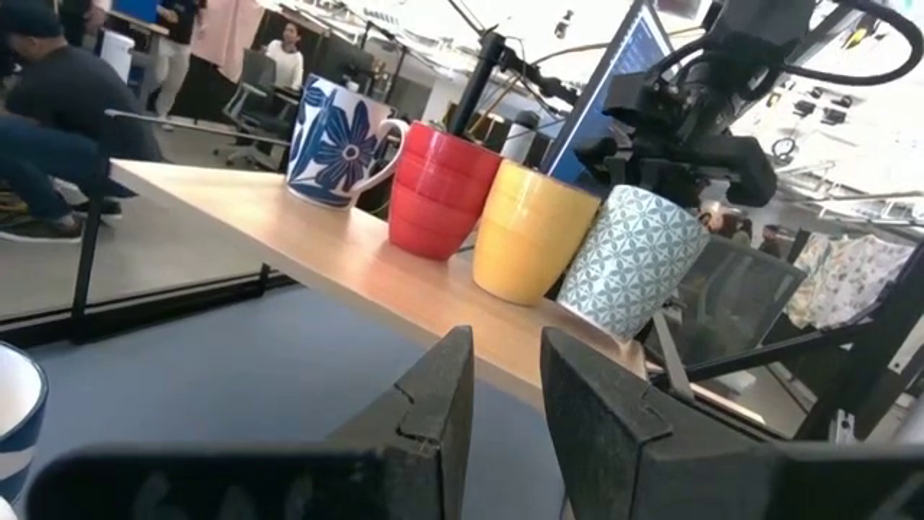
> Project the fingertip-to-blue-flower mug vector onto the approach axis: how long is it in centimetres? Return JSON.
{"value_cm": 33.5}
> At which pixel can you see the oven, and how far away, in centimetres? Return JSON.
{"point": null, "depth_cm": null}
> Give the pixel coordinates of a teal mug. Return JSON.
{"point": [631, 260]}
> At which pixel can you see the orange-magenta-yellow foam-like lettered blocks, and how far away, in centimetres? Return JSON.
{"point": null, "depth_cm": null}
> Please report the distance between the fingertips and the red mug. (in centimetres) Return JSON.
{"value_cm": 28.8}
